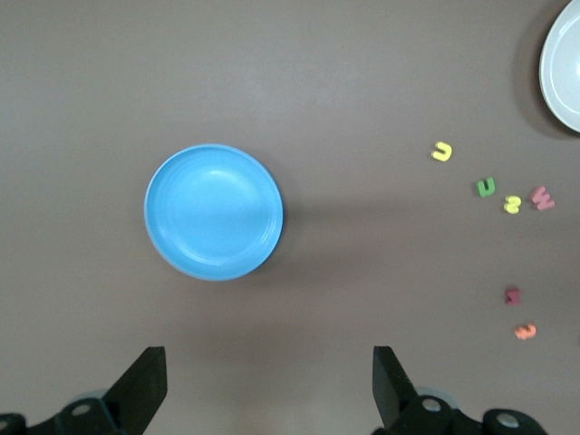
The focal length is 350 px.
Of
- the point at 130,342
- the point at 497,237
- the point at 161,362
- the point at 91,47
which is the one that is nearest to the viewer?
the point at 161,362

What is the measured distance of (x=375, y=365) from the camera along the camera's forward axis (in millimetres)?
145

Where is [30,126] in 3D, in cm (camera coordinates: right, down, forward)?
(-37.3, -13.5, 49.4)

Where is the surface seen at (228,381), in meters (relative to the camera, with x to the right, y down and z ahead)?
(-0.108, 0.268, 0.588)

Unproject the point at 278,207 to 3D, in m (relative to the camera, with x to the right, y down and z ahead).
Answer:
(-0.020, -0.019, 0.501)

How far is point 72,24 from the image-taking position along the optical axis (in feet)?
1.526

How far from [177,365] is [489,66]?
657mm

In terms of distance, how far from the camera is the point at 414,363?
583 mm

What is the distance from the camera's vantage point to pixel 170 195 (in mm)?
508

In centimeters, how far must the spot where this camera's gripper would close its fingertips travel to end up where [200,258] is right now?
38.6

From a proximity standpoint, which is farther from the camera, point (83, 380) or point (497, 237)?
point (83, 380)

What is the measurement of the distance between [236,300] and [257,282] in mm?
47

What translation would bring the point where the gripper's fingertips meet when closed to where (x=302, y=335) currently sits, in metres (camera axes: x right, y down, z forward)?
(0.026, 0.123, 0.405)

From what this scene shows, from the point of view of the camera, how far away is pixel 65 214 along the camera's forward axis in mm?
523

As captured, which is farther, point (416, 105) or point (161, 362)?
point (416, 105)

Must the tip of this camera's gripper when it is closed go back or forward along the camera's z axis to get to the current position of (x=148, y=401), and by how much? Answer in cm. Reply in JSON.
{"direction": "back", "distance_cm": 3.3}

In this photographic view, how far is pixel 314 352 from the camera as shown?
0.577m

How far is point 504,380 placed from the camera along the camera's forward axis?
0.591m

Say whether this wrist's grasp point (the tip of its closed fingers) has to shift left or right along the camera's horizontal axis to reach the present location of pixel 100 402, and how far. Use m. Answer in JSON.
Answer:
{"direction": "left", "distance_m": 0.048}

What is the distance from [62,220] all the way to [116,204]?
0.292ft

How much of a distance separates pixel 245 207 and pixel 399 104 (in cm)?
26.3

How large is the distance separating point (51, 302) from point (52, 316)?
2.5 centimetres

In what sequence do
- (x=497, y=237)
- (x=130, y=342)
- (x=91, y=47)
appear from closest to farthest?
(x=91, y=47)
(x=497, y=237)
(x=130, y=342)

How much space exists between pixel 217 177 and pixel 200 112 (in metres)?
0.092

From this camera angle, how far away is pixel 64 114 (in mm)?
491

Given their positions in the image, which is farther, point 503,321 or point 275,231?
point 503,321

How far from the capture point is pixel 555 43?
1.531 ft
